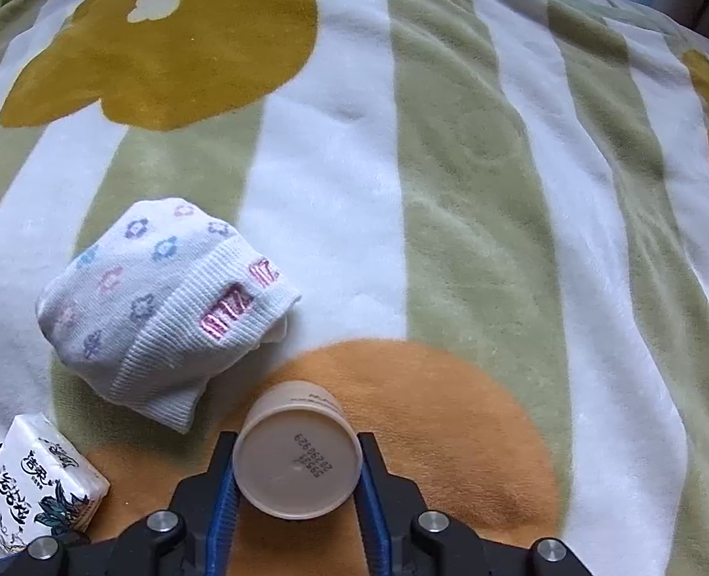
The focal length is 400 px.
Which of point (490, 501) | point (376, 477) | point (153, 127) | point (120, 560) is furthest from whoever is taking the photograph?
point (153, 127)

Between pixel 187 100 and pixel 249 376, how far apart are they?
0.151 meters

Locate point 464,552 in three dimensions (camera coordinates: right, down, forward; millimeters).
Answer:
(24, 51, 65)

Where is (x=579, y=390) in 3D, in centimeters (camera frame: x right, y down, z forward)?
(10.0, 4.1, 15.2)

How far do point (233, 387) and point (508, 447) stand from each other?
0.350 feet

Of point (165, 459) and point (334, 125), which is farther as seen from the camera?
point (334, 125)

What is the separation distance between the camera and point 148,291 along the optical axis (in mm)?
109

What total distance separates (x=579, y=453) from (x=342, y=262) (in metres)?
0.129

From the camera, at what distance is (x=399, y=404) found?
0.140 m

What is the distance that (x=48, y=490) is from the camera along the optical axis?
100 mm

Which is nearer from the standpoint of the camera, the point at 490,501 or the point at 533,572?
the point at 533,572

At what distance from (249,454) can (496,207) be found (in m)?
0.149

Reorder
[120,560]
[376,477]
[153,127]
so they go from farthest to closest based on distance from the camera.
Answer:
[153,127]
[376,477]
[120,560]

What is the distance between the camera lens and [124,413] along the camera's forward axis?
129 mm

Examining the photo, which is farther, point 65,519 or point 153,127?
point 153,127

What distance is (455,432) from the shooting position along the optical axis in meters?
0.138

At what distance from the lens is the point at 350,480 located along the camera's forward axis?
9.6 centimetres

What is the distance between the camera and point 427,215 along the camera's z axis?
170 mm

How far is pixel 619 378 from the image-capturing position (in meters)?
0.154

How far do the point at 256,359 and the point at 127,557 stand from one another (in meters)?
0.092

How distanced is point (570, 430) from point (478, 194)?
0.367 feet

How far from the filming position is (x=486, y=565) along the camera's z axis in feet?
0.199

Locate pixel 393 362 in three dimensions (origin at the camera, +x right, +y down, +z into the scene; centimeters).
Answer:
(1.5, 2.7, 14.6)
